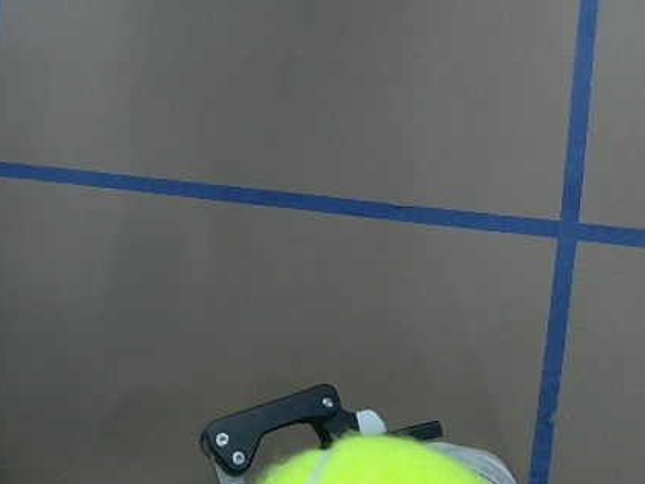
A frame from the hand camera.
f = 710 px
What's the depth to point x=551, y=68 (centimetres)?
Around 40.6 cm.
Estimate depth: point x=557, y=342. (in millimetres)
It's 392 mm away.
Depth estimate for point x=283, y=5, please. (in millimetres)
448 mm or so.
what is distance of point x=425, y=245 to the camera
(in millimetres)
Depth: 413 mm.
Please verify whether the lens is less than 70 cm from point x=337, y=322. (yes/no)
Yes.
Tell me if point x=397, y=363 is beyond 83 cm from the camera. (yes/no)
No.
